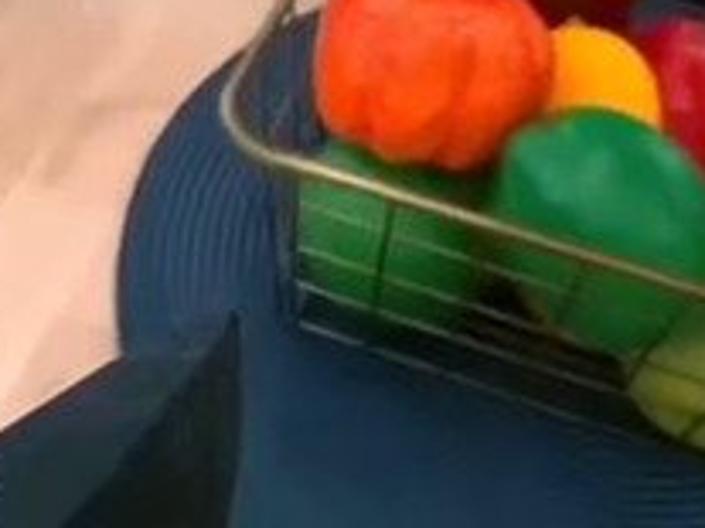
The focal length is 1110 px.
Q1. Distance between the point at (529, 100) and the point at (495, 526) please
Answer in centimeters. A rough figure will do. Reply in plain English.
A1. A straight line from the point at (529, 100) to the point at (495, 526) would be 14 centimeters long.

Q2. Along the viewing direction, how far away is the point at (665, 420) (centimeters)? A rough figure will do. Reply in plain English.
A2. In this image, the depth of the point at (665, 420) is roughly 38 centimeters.

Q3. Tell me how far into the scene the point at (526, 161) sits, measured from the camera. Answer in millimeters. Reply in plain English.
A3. Seen from the camera, the point at (526, 161) lies at a depth of 323 millimeters.

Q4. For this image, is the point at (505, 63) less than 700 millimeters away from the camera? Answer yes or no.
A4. yes

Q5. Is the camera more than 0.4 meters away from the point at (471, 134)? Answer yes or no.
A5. no

